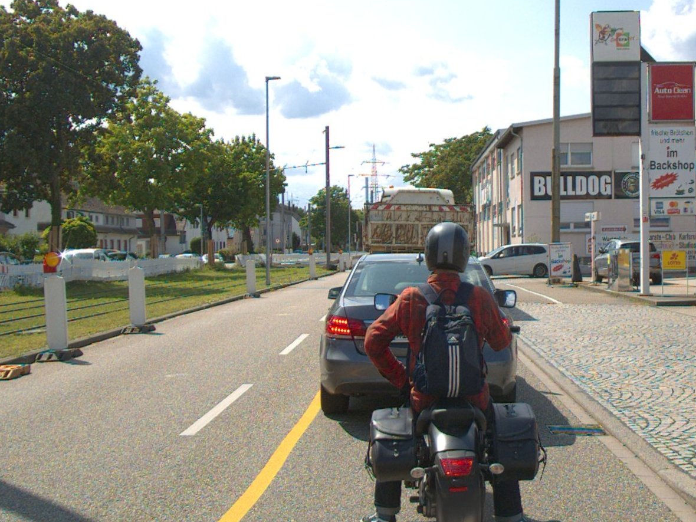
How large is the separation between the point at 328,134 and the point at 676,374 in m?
60.5

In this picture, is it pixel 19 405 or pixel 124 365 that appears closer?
pixel 19 405

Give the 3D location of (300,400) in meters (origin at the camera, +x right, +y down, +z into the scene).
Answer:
(-0.48, 1.37, 9.95)

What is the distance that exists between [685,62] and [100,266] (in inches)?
1195

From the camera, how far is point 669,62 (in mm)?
24890

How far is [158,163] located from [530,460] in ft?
178

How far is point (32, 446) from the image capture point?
8080 mm

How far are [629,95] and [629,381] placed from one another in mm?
16015

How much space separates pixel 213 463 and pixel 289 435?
1.33 m

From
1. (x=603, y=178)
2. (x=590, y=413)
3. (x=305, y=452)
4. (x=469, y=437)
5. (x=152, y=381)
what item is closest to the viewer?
(x=469, y=437)

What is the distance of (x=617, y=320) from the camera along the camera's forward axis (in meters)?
18.1

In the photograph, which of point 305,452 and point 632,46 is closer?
point 305,452

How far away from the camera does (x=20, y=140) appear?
38.8m

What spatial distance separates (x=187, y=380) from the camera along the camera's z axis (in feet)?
38.2

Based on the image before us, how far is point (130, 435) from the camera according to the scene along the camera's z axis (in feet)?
26.7

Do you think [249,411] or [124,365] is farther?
[124,365]

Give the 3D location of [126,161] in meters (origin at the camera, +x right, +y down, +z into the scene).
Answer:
(-12.50, -5.37, 55.39)

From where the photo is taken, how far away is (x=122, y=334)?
732 inches

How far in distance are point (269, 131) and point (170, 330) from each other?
2374cm

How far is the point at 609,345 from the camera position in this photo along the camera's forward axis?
47.0 feet

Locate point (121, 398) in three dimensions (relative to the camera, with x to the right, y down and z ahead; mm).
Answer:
(-2406, 1403, 10490)

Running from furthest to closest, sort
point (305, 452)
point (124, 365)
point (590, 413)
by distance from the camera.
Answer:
point (124, 365)
point (590, 413)
point (305, 452)

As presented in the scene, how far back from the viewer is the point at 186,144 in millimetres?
62588
